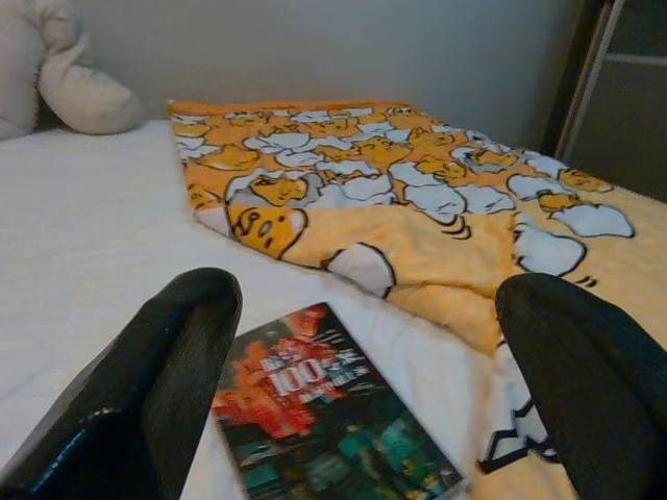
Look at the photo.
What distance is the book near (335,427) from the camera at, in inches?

12.7 inches

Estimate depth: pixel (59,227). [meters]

0.604 meters

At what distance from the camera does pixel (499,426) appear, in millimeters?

314 millimeters

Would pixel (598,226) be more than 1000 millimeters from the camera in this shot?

No

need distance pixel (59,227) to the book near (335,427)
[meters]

0.510 meters

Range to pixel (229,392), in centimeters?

34.5 centimeters

